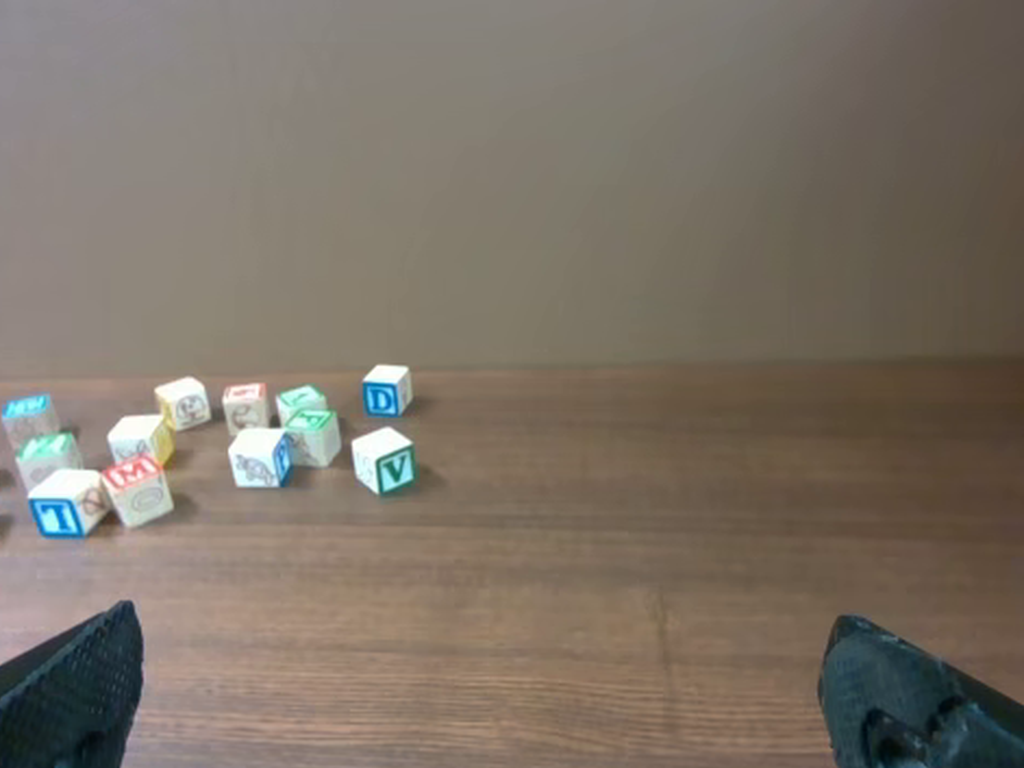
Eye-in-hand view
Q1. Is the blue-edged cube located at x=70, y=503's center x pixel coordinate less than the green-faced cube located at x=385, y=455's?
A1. Yes.

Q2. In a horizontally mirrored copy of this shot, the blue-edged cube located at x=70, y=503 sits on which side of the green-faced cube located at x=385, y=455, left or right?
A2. Right.

